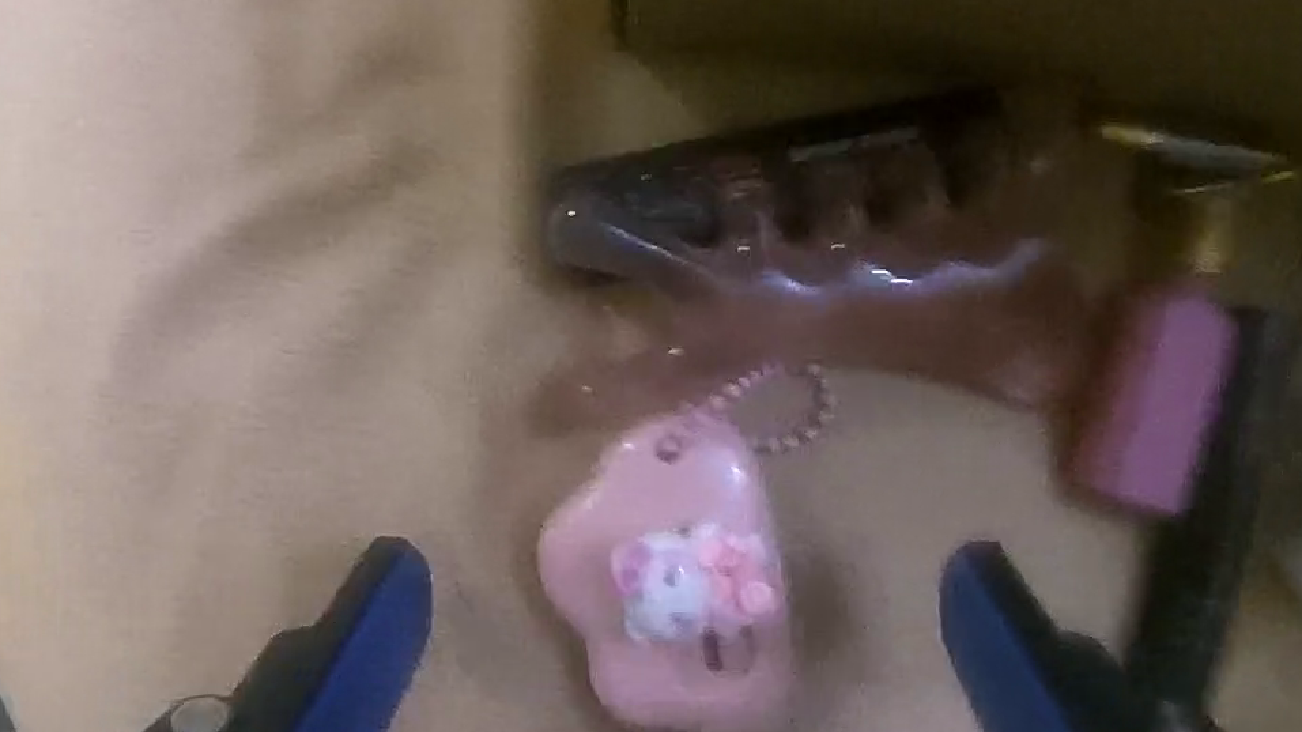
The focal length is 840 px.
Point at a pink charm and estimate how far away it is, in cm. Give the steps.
Location: (661, 562)
Opposite edges: (557, 608), (778, 562)
Span in pixels = √((778 - 557)² + (608 - 562)²) = 226 px
Physical span ≈ 3.6 cm
Distance from the camera = focal length × physical span / span in pixels = 840 × 3.6 / 226 = 13.4 cm
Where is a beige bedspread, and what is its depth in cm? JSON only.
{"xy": [260, 34], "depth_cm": 13.0}
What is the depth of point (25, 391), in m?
0.124
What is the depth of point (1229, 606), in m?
0.137
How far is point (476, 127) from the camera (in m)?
0.134
